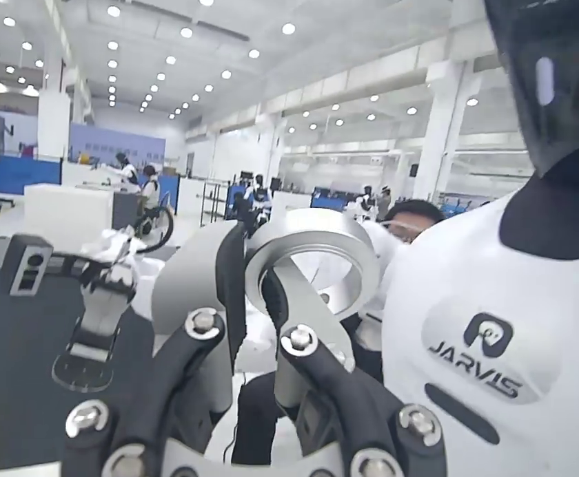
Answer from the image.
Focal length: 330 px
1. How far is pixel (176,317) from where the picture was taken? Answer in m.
0.091 m
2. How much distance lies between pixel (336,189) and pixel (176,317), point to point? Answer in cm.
790.2 cm
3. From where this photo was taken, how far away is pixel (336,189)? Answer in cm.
783.3 cm
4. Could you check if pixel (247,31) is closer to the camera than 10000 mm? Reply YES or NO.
YES
